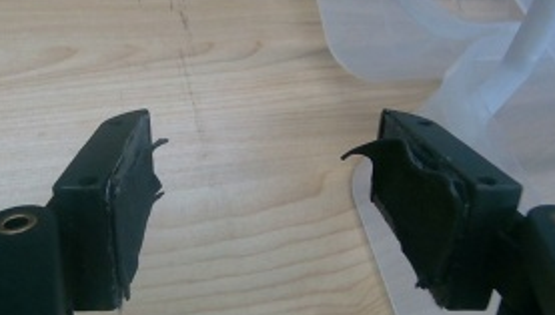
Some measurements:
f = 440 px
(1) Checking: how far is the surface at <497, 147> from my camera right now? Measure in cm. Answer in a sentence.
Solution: The z-distance from the camera to the surface at <497, 147> is 16.3 centimetres.
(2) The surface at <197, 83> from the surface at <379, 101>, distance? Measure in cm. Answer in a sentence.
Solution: The actual distance between the surface at <197, 83> and the surface at <379, 101> is close to 12.3 centimetres.
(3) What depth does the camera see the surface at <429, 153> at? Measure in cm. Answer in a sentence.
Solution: The surface at <429, 153> appears at a camera distance of 9.8 centimetres.
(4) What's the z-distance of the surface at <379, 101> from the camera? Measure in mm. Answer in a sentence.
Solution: Looking through the camera, the surface at <379, 101> is about 298 millimetres away.
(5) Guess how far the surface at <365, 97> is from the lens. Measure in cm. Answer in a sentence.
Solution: The distance between the lens and the surface at <365, 97> is 29.6 centimetres.
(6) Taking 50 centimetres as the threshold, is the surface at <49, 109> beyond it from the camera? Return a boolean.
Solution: false
